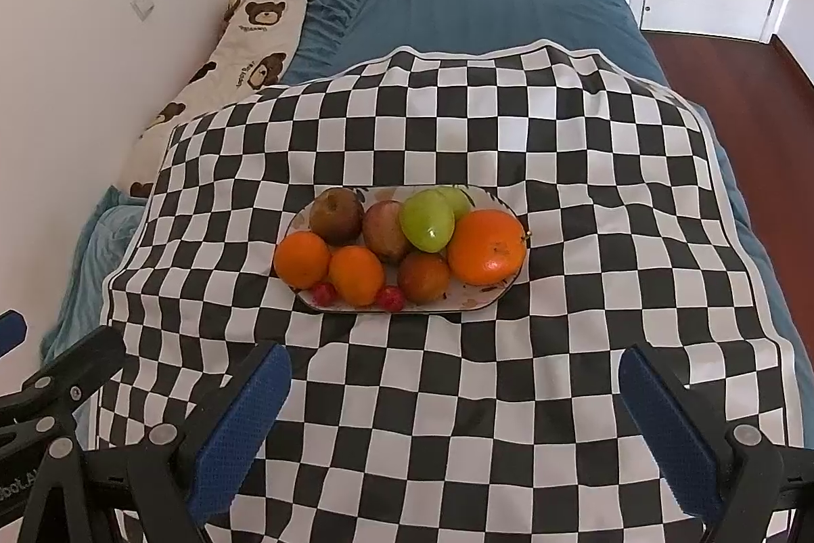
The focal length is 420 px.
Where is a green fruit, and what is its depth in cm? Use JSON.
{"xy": [427, 221], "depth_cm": 40.0}
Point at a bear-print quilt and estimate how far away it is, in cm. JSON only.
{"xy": [240, 53], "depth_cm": 120.2}
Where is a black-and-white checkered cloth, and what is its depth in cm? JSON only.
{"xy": [457, 446], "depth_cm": 33.7}
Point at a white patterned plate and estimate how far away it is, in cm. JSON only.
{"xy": [477, 302], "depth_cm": 43.3}
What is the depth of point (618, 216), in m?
0.436
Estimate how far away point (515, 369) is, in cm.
38.9
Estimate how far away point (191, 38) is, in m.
1.185
